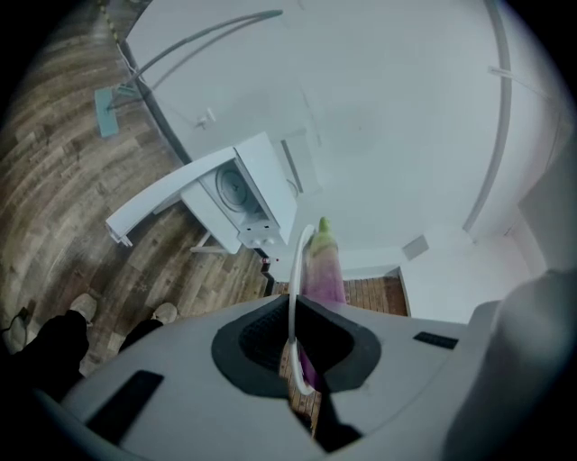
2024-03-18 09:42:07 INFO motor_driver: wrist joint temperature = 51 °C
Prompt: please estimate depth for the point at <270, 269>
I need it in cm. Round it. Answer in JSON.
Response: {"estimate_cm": 143}

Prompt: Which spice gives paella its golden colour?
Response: Saffron

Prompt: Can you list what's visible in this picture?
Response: There's a white top-loading washing machine with its lid open, a mop-like tool with a flat head, a wood-look floor, pale walls, someone's feet, and a gripper holding or touching a pink and green object.

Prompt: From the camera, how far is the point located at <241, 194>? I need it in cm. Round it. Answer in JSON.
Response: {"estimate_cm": 64}

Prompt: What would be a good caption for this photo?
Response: A gripper's tilted view of a laundry area with an open white washer.

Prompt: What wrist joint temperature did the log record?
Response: The log recorded a wrist joint temperature of 51 °C.

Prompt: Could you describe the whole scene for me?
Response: A wide-angle, tilted view shows a room with pale walls and a wood-look floor, where a white washing machine stands with its lid open. A long-handled tool with a flat bluish head leans against the wall, and a person's shoes and dark trousers show at the lower left. In the foreground, a grey gripper with dark pads is at a pink and green object.

